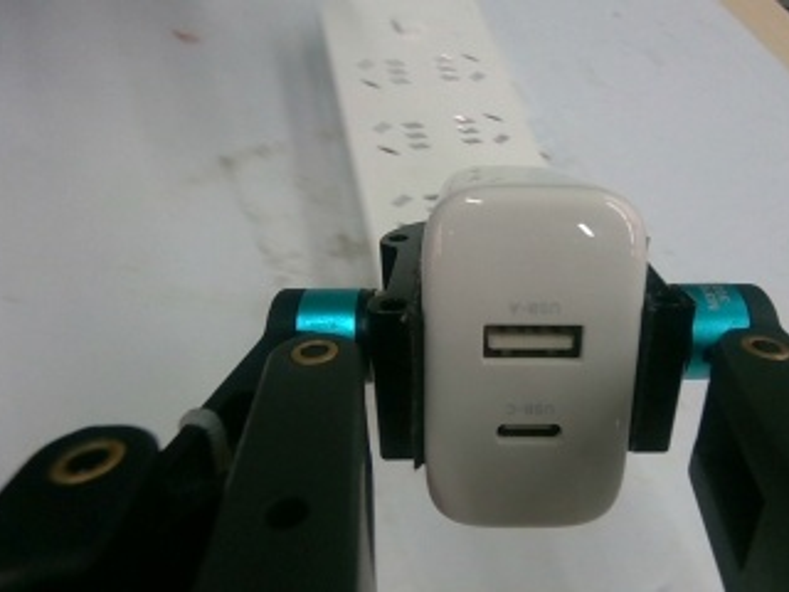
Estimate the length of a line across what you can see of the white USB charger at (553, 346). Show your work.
Real span ≈ 3.5 cm
Edges: (422, 346), (637, 346)
Span in pixels = 637 − 422 = 215 px
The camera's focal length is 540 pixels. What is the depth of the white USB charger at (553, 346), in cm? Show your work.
Distance from the camera = focal length × real span / span in pixels = 540 × 3.5 / 215 = 8.8 cm
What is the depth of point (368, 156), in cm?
23.3
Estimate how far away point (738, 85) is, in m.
0.342
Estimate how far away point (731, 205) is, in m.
0.290
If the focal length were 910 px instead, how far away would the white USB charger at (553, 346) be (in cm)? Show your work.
Distance from the camera = focal length × real span / span in pixels = 910 × 3.5 / 215 = 14.8 cm
